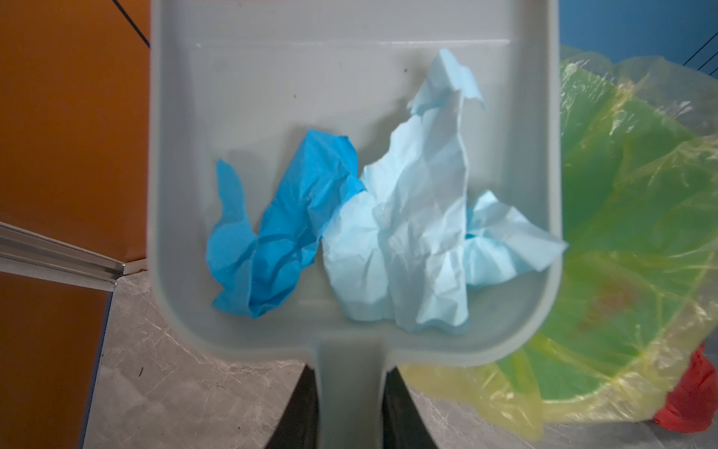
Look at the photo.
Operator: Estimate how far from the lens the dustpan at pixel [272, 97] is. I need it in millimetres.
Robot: 96 mm
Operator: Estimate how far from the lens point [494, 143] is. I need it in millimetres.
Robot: 96 mm
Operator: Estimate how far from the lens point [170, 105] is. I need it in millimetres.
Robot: 89 mm
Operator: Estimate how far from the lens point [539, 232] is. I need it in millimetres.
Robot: 85 mm
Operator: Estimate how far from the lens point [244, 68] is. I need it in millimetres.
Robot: 95 mm
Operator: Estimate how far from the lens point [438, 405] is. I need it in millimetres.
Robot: 332 mm
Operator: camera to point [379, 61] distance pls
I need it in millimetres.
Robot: 94 mm
